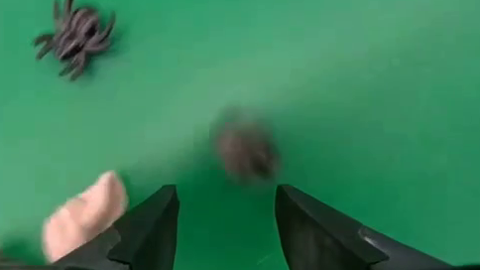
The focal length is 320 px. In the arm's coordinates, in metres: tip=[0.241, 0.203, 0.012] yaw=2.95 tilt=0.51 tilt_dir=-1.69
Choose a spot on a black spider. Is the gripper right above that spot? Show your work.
Black spider: pixel (90, 43)
Going straight down, the gripper lands at: (224, 200)
Gap right in the picture ~ -0.049 m
Gap up in the picture ~ 0.058 m
Picture right, in the arm's axes = (cos(yaw), sin(yaw)) = (cos(2.95), sin(2.95)) = (-0.982, 0.190)
Picture up, in the arm's axes = (-sin(yaw), cos(yaw)) = (-0.190, -0.982)
Move = gap right * picture right + gap up * picture up = -0.049 * (-0.982, 0.190) + 0.058 * (-0.190, -0.982) = (0.037, -0.066) m
New position = tip + move = (0.241, 0.203) + (0.037, -0.066) = (0.278, 0.137) m
Length of the move = sqrt(0.037**2 + (-0.066)**2) = 0.076 m
Lined up (within 0.02 m)? 0.076 >= 0.02, so no
